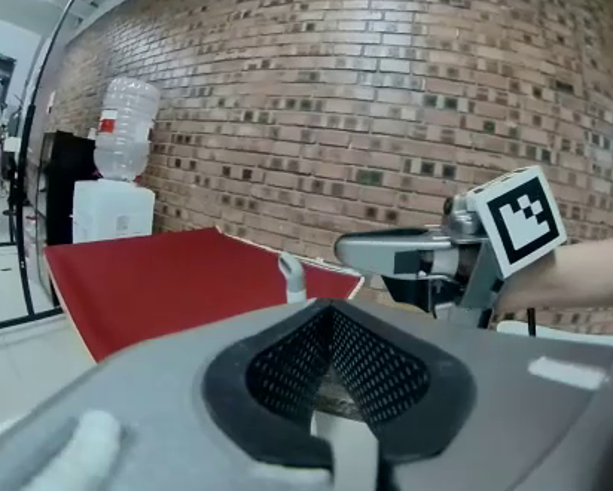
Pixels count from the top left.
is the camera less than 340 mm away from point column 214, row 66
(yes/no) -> no
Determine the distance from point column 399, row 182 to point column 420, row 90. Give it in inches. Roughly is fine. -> 14 in
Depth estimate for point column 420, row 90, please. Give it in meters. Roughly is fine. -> 0.59 m
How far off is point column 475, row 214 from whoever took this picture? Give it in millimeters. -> 155 mm
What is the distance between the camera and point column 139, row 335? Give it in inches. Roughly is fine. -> 11 in
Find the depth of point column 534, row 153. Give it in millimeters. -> 512 mm
